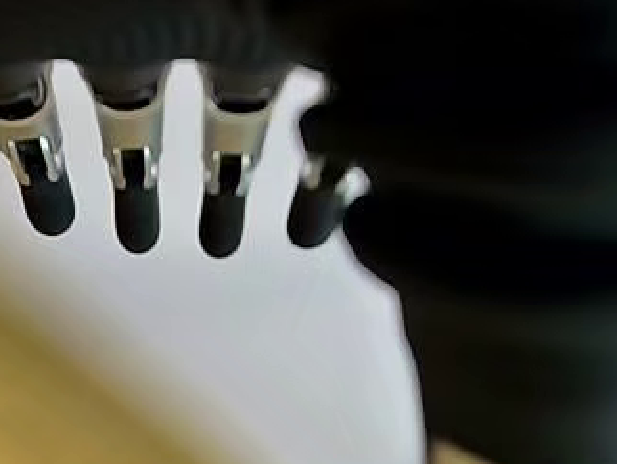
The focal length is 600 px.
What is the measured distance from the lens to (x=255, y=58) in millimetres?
71

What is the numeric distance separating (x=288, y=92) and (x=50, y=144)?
0.569ft

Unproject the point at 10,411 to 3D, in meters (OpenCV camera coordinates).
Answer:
(-0.089, 0.053, 0.163)

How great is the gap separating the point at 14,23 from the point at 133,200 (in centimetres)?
10.2

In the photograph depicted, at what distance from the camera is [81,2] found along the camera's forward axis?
0.223 ft

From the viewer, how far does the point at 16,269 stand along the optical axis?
214mm

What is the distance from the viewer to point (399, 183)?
69mm

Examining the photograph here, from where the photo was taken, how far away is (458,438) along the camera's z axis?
8.6 cm

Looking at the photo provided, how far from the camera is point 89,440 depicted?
173 millimetres

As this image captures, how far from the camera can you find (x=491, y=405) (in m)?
0.079

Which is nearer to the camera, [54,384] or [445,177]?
[445,177]

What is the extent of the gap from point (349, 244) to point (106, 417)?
0.139m

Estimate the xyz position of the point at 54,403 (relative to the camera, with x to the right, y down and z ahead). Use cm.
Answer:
(-7.9, 5.3, 17.3)

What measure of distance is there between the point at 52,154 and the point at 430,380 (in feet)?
0.353

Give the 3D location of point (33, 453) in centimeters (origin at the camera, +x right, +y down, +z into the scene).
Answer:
(-8.1, 6.5, 16.1)

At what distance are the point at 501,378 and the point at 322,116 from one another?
0.038m

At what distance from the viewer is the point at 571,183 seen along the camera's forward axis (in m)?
0.059

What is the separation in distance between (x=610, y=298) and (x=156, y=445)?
6.40 inches

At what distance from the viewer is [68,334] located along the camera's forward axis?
0.714 feet
